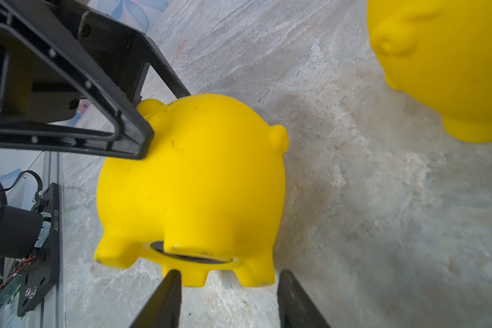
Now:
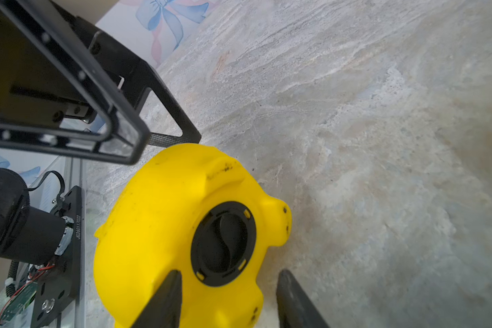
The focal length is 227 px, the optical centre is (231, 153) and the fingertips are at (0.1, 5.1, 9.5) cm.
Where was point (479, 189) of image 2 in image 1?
[365, 146]
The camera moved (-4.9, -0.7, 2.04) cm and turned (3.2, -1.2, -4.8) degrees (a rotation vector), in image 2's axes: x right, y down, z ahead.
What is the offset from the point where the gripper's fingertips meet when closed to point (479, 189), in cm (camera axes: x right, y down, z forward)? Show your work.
Match in image 1: (365, 146)
Lens distortion: small
With the camera's turn undone = (365, 146) rotated by (-3.2, 1.2, 4.8) degrees = (371, 170)
Shift in x = 371 − 479 = -108 px
Pixels from centre = 371 − 231 = 140 px
Depth = (focal length × move right − pixels from centre × move ahead) ÷ shift = (227 × (-4.9) − 140 × 2.04) ÷ (-108) = (-1112.3 − 285.6) ÷ (-108) = -1397.9 ÷ (-108) = 12.9 cm
Right of the camera ≈ 14.2 cm
Down from the camera ≈ 1.9 cm
From the fingertips = (right, down, depth) − fingertips = (14.2, 1.9, 12.9) − (0.1, 5.1, 9.5) = (14.1, -3.2, 3.4) cm
Between the fingers? no
